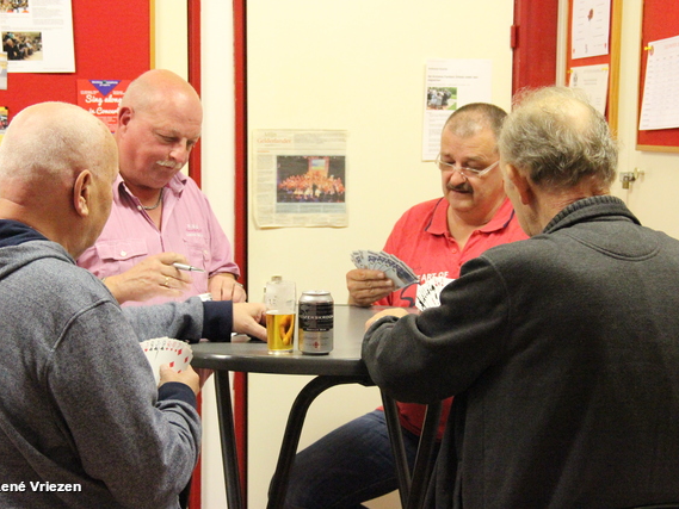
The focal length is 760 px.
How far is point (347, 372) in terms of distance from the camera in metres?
1.66

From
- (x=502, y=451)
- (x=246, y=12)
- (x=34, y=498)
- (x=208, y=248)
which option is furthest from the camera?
(x=246, y=12)

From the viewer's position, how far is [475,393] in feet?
4.87

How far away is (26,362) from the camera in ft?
3.84

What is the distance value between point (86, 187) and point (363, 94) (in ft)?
6.82

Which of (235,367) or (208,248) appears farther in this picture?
(208,248)

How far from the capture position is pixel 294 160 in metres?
3.30

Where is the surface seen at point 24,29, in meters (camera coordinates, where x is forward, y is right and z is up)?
(3.01, -1.24, 0.89)

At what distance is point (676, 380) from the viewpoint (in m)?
1.38

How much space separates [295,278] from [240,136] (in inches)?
25.7

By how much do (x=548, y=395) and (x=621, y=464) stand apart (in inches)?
7.2

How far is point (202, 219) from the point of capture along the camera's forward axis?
2.71 meters

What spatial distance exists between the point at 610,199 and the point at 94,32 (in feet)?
7.59

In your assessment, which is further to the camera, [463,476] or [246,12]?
[246,12]

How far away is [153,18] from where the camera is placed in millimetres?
3100

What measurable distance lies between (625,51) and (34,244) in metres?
2.36

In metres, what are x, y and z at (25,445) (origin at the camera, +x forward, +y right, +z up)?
(1.18, -0.48, -0.29)

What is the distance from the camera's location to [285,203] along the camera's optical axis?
3.31 meters

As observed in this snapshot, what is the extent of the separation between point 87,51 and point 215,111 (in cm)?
55

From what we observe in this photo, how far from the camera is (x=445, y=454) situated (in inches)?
61.7

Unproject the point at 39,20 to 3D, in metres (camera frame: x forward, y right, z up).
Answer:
(3.02, -1.18, 0.92)

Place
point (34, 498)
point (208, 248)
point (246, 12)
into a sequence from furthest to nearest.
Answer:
1. point (246, 12)
2. point (208, 248)
3. point (34, 498)

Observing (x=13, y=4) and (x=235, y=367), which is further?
(x=13, y=4)
